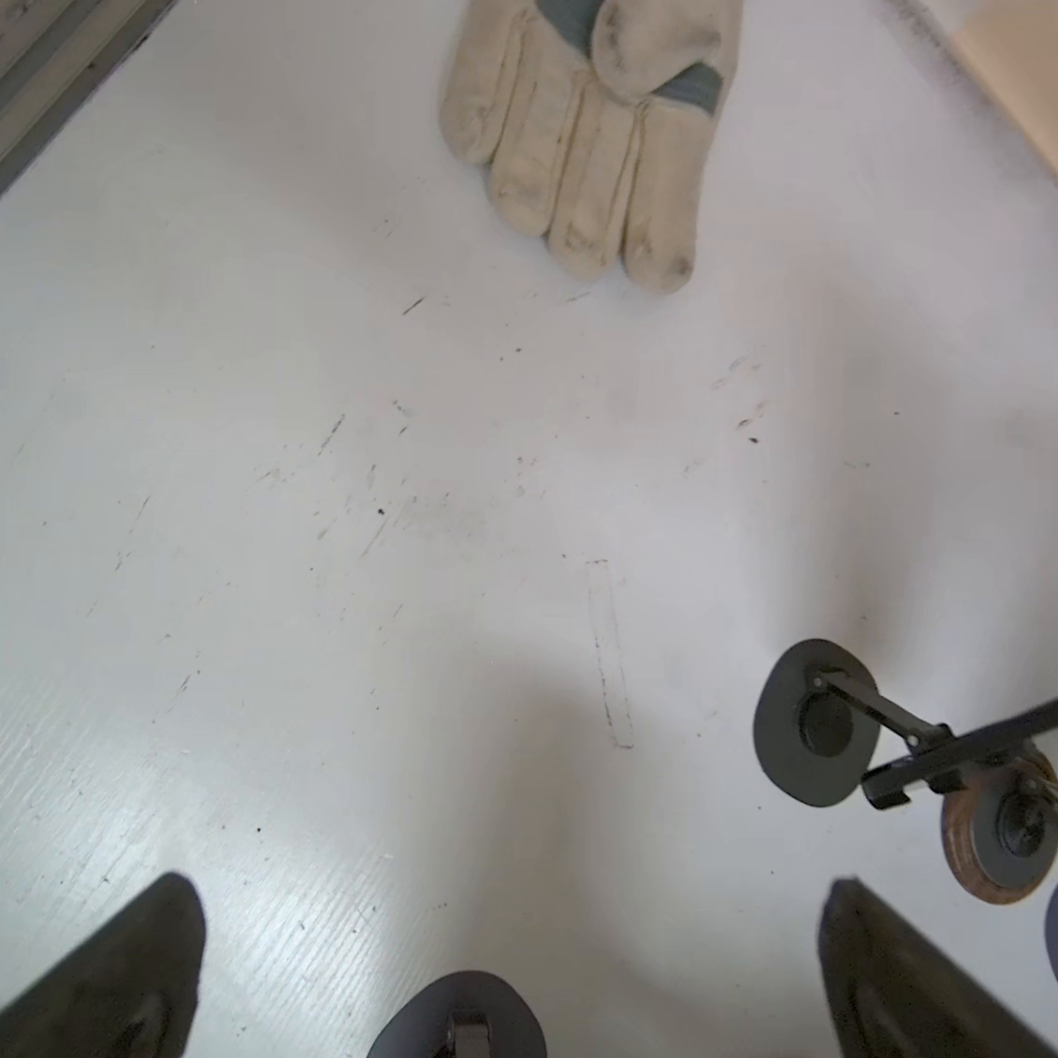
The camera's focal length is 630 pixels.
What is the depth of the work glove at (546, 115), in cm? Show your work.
Physical size ≈ 13.4 cm
Opposite edges: (444, 94), (708, 149)
Size in the image = √((708 − 444)² + (149 − 94)²) = 270 px
Depth = focal length × physical size ÷ size in the image = 630 × 13.4 ÷ 270 = 31.3 cm
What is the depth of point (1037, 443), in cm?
39.8
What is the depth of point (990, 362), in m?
0.39
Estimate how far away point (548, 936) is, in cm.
29.8
